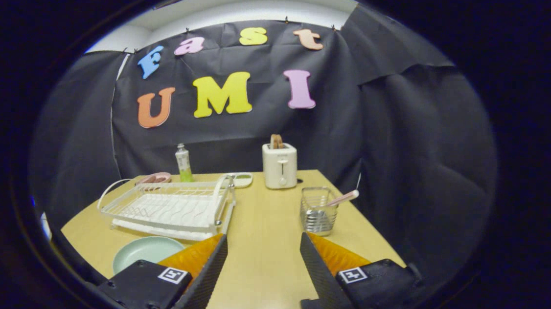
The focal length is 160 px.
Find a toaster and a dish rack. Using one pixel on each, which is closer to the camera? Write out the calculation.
Toaster: pixel (278, 157), depth ≈ 56.6 cm
Dish rack: pixel (175, 210), depth ≈ 41.3 cm
Depths: 41.3 < 56.6
Closer: dish rack
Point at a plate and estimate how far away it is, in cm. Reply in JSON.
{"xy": [151, 249], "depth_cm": 23.8}
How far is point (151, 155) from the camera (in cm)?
82.0
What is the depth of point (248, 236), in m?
0.327
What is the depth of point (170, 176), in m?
0.753
